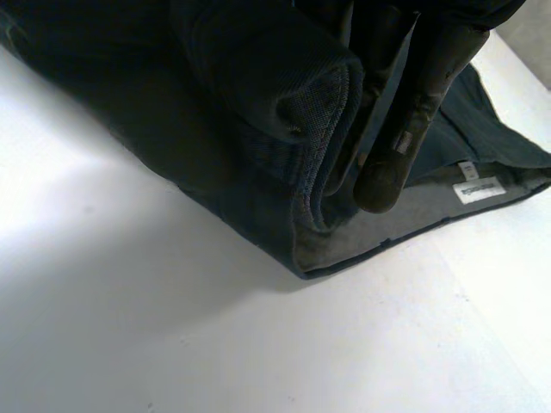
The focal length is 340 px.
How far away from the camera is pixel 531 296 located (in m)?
0.241

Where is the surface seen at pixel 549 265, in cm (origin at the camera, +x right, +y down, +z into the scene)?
(22.8, 5.1, 27.6)

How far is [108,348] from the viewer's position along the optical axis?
0.118m

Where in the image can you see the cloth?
(259, 95)

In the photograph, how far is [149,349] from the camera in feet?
0.403

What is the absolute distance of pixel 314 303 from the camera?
161mm

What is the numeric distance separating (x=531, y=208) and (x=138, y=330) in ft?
1.146

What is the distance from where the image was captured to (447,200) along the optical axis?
0.257 metres

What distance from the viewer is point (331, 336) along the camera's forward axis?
0.156 meters

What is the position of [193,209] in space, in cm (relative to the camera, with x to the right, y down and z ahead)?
(-3.7, 0.3, 15.7)

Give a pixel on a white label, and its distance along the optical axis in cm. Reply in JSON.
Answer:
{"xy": [478, 190], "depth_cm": 28.3}

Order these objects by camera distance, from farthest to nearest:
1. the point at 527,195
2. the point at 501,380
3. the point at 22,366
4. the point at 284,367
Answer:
the point at 527,195 > the point at 501,380 > the point at 284,367 > the point at 22,366

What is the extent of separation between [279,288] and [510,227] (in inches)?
9.04

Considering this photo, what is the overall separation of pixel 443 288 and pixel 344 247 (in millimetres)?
73

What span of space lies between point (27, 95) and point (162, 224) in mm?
86

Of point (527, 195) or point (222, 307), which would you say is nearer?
point (222, 307)

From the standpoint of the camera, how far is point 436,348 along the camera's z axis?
0.179 metres

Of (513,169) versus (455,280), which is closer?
(455,280)

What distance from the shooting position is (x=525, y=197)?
0.313m
